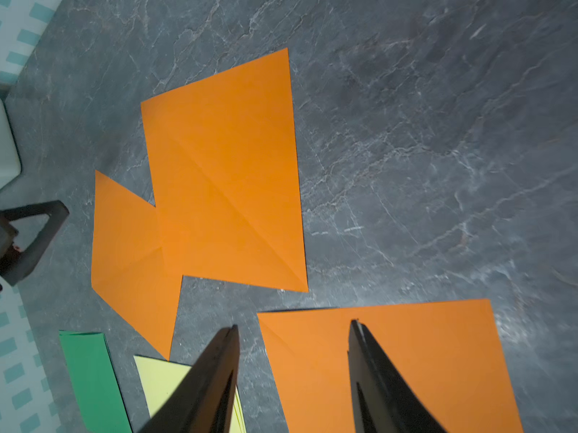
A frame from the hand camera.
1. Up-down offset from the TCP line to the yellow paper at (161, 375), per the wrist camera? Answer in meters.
0.261 metres down.
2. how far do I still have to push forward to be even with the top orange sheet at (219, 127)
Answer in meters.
0.179 metres.
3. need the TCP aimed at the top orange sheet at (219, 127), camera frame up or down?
Up.
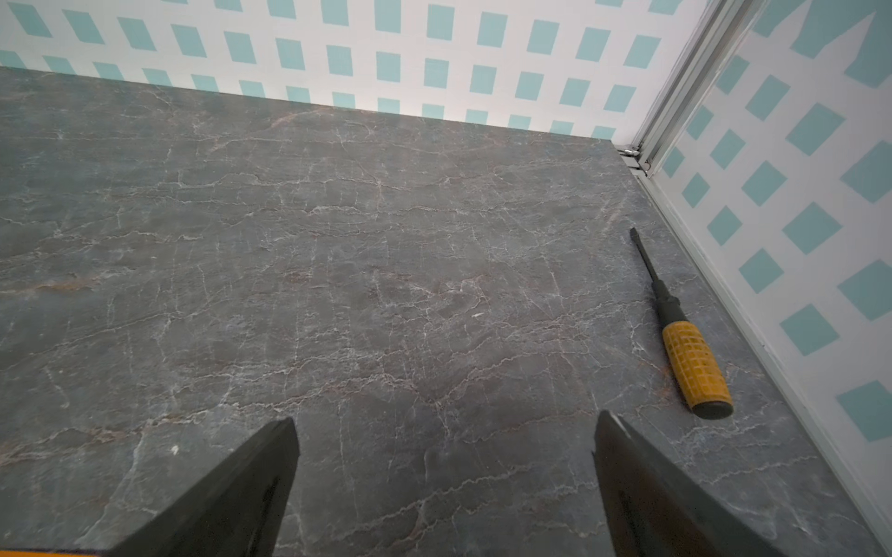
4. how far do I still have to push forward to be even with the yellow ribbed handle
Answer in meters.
0.079 metres.
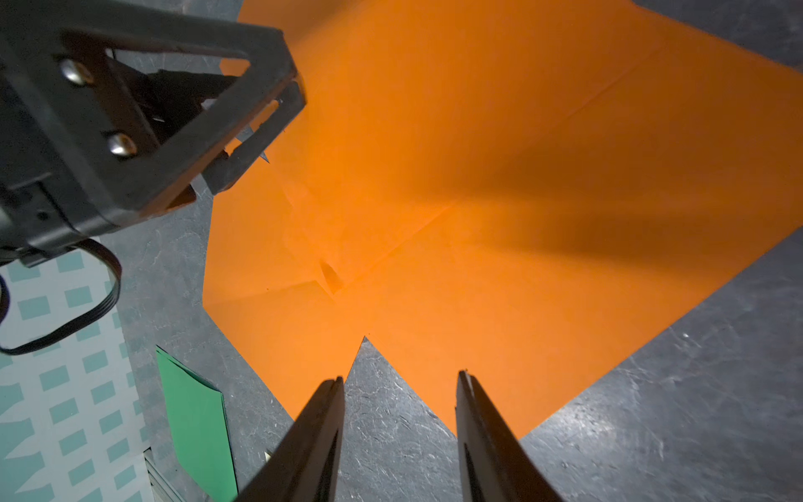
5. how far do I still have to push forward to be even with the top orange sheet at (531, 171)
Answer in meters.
0.060 metres.
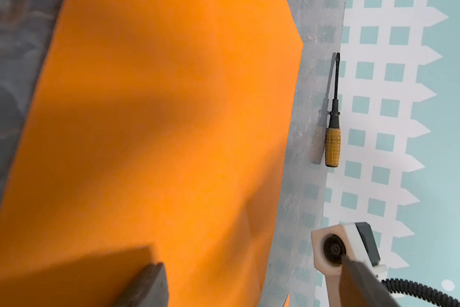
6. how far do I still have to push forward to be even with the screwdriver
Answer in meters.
0.315 metres.
